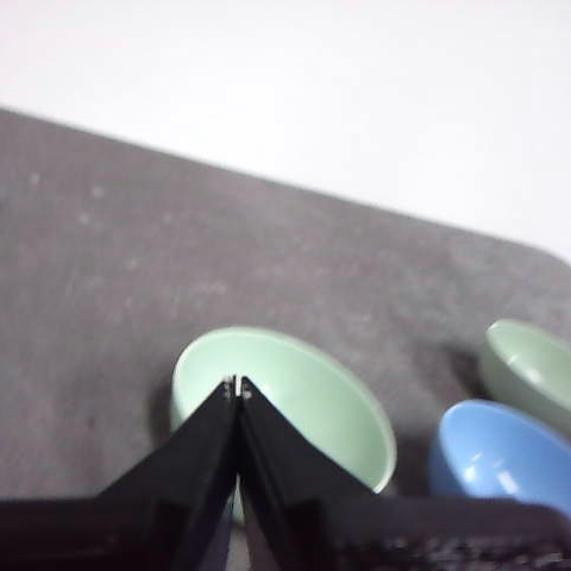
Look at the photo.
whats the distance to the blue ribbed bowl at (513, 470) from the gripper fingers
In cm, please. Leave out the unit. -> 36.9
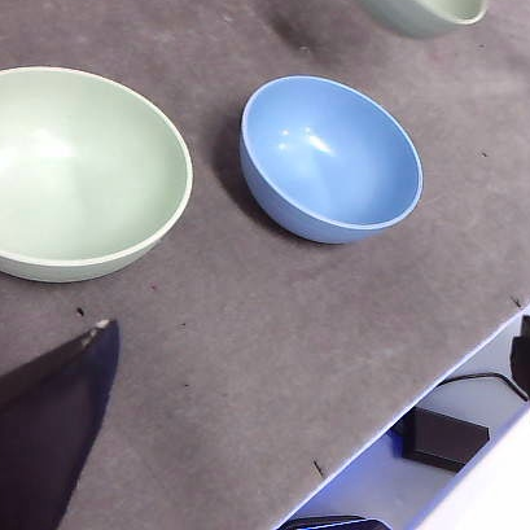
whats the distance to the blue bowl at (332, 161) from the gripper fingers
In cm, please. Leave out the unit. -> 34.9
